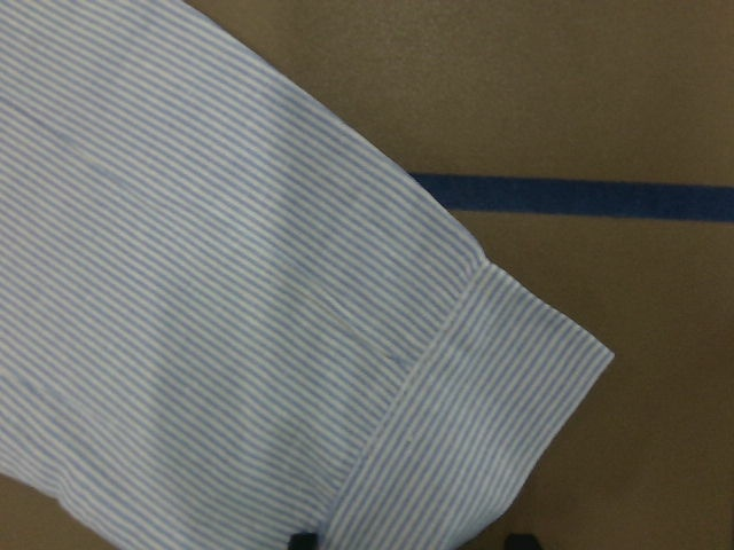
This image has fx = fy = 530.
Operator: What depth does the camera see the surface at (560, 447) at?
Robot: 14.9 centimetres
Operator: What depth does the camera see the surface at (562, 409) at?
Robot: 14.4 centimetres
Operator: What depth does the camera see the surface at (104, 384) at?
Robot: 14.8 centimetres
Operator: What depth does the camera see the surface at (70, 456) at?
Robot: 14.6 centimetres
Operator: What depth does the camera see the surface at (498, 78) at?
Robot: 15.1 centimetres
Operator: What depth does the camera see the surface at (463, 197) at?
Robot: 15.1 centimetres
